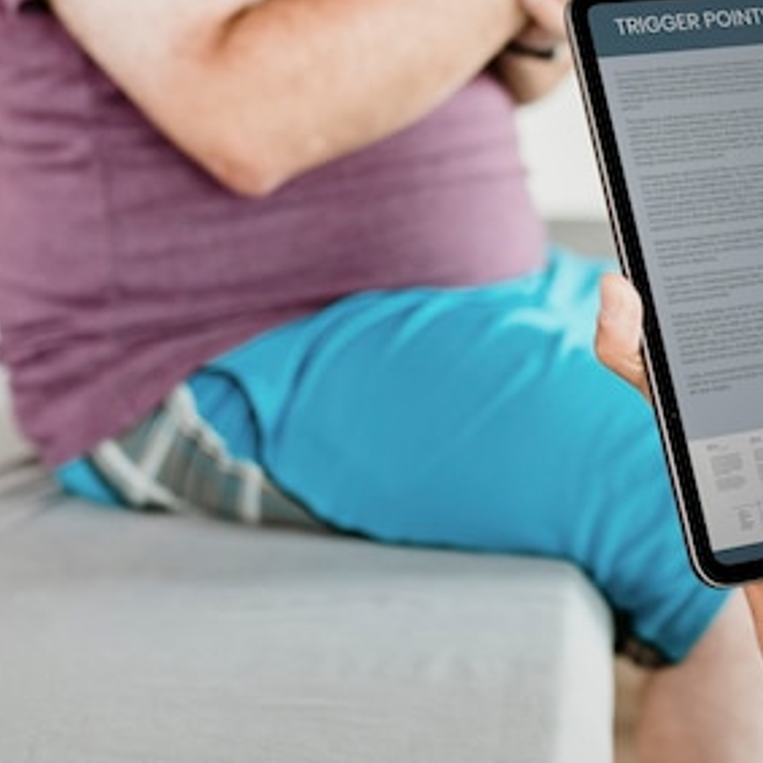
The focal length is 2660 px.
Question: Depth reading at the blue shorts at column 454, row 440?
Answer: 196 centimeters

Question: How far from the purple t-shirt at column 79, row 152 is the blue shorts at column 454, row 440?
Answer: 38 centimeters

